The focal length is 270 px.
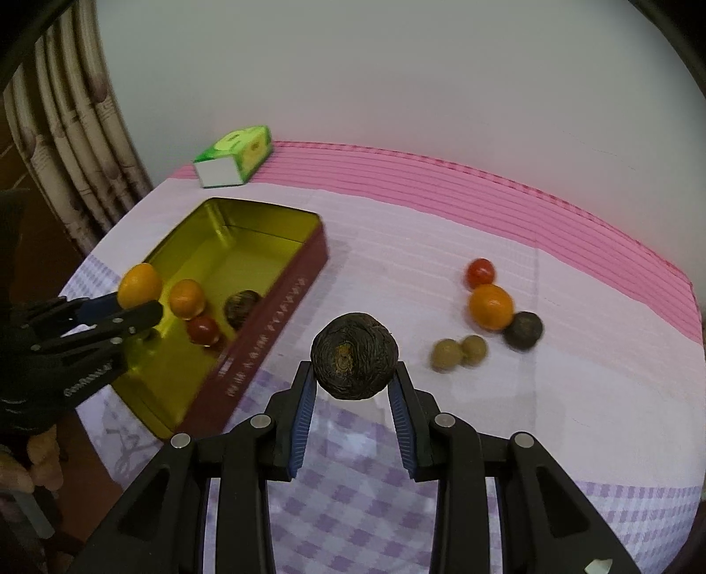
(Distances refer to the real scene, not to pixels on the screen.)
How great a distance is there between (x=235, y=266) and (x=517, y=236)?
33.9cm

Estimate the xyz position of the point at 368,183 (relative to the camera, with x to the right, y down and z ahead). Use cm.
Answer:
(2.4, -16.4, 36.1)

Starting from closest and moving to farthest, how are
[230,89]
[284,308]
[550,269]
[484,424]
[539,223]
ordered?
[484,424] < [284,308] < [550,269] < [539,223] < [230,89]

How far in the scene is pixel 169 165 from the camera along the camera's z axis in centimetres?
70.0

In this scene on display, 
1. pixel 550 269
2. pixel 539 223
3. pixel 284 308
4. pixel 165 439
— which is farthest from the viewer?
pixel 539 223

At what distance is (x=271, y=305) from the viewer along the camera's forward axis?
0.669 ft

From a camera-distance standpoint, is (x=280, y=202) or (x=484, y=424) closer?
(x=484, y=424)

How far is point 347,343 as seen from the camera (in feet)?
0.364

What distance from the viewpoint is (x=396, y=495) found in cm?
15.1

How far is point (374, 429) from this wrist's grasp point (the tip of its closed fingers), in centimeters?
7.9

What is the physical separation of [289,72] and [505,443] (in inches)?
22.30

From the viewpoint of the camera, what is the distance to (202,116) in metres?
0.496

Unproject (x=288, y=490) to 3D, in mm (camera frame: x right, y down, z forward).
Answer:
(-45, 135, 155)

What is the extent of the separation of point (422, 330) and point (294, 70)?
0.484 m

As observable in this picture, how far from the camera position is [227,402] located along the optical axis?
0.595 ft

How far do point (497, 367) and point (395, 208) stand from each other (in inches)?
8.78

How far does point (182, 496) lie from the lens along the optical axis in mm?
44

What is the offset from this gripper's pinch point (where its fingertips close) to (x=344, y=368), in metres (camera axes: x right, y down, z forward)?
(-0.004, -0.009, -0.021)

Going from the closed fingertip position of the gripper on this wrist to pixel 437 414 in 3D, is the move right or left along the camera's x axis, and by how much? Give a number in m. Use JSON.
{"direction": "right", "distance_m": 0.028}

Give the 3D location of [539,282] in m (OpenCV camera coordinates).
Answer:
(0.204, -0.019, 0.245)

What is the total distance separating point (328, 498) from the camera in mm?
152

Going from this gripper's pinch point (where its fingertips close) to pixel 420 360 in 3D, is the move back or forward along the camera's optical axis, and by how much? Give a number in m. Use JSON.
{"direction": "forward", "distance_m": 0.081}

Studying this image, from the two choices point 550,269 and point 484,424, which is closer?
point 484,424

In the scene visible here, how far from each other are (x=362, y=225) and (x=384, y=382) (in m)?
0.235

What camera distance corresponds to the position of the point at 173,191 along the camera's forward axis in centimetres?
43.0

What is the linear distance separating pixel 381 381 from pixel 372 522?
124mm
